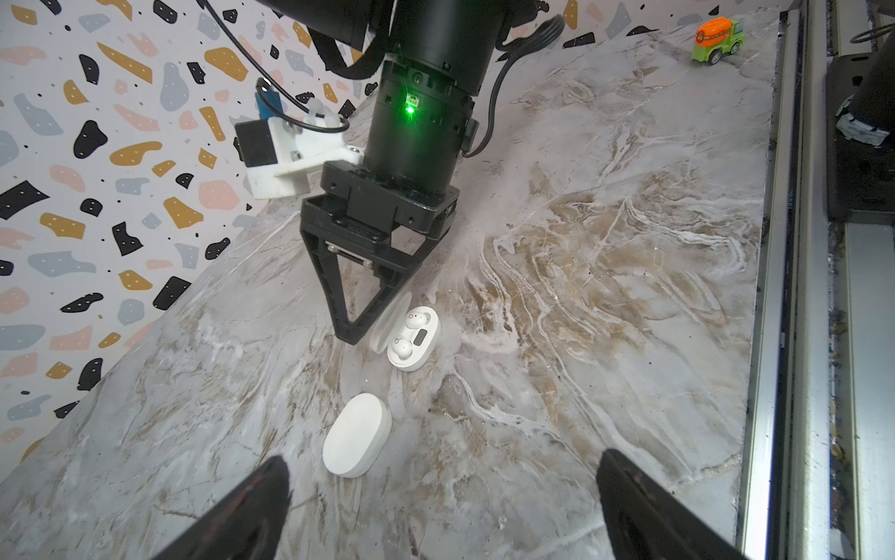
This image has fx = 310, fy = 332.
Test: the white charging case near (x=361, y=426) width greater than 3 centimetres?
Yep.

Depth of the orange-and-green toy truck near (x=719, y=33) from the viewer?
About 35.1 centimetres.

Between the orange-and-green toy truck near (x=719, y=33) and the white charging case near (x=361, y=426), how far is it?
About 53.7 centimetres.

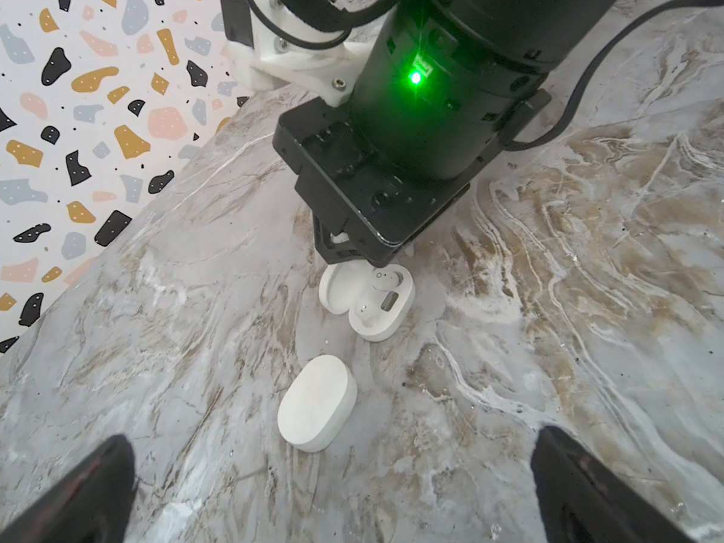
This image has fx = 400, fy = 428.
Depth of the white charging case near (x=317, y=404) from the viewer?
About 26.7 centimetres.

